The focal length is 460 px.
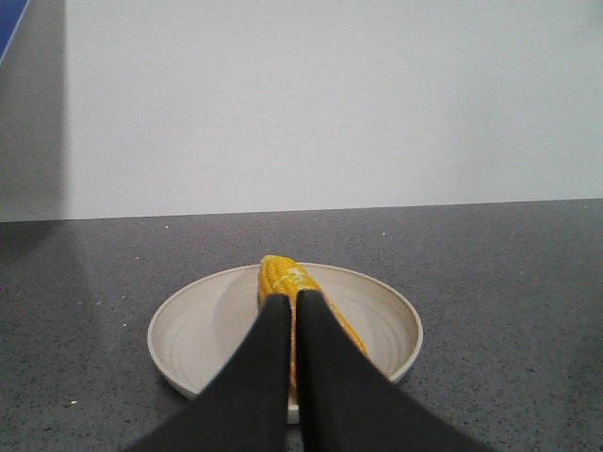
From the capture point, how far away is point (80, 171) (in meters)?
0.657

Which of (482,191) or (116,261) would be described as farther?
(482,191)

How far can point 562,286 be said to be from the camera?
1.490 feet

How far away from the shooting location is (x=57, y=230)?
2.031ft

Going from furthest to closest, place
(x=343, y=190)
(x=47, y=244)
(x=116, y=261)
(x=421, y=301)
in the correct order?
1. (x=343, y=190)
2. (x=47, y=244)
3. (x=116, y=261)
4. (x=421, y=301)

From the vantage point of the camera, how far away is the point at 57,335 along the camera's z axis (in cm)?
37.4

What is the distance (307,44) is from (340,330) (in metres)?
0.598

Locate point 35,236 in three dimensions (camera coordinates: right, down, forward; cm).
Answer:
(-32.6, 4.5, 59.7)

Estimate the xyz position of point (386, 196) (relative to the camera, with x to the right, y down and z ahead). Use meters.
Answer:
(0.147, -0.009, 0.715)

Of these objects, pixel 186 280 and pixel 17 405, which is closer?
pixel 17 405

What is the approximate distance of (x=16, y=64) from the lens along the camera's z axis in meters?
0.608

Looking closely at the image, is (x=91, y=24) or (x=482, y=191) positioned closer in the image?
(x=91, y=24)

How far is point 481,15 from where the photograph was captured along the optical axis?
2.137 feet

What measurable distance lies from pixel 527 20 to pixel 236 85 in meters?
0.419

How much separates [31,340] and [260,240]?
273 mm

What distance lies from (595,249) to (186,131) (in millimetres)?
538

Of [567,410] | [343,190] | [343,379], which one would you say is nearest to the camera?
[343,379]

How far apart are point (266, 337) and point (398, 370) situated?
23.2 centimetres

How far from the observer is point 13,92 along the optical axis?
0.617 m

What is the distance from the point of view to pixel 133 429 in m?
0.275

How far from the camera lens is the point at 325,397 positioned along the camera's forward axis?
6.9 centimetres

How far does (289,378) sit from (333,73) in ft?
2.015

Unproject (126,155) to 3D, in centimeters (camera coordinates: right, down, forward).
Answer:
(-23.1, -6.5, 65.7)
